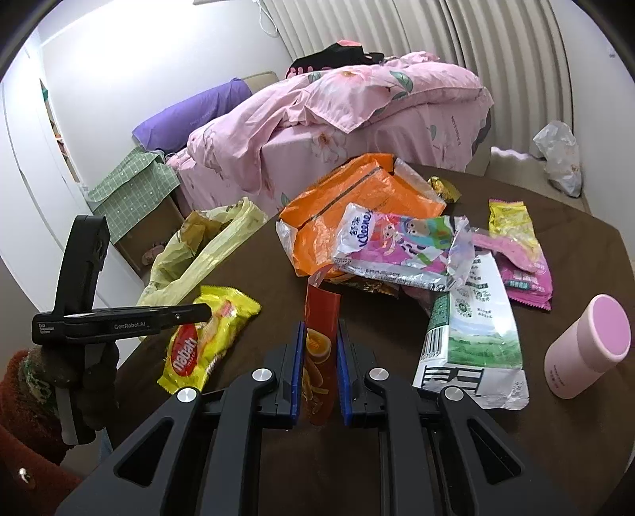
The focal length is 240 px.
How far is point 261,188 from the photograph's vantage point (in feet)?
2.327

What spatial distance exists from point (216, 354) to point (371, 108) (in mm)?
419

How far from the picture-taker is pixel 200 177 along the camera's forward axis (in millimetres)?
1134

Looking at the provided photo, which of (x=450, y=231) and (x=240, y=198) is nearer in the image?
(x=450, y=231)

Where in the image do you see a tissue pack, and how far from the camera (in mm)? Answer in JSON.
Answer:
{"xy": [397, 246], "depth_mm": 161}

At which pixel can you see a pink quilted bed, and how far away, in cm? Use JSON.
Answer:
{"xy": [356, 107], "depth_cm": 34.5}

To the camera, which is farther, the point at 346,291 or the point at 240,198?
the point at 240,198

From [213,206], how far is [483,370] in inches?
55.50

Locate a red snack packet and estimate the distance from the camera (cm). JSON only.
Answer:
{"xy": [319, 341], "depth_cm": 10.6}

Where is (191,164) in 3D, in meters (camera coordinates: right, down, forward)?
(-0.728, -0.586, 1.189)

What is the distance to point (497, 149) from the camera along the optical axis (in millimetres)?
1420

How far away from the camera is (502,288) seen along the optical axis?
13.7cm

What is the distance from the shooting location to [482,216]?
242mm

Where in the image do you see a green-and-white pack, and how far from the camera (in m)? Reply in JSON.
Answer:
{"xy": [472, 330], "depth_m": 0.118}

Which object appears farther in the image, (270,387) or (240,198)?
(240,198)

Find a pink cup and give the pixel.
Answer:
(587, 349)

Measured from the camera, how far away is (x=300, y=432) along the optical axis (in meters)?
0.143

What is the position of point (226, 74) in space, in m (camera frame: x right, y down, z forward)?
(-0.911, -1.916, 1.762)

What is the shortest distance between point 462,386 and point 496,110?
2110 mm

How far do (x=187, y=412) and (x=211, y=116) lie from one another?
2.300 m

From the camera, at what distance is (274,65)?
6.702ft

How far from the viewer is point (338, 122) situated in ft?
1.183

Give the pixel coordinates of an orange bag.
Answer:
[358,199]
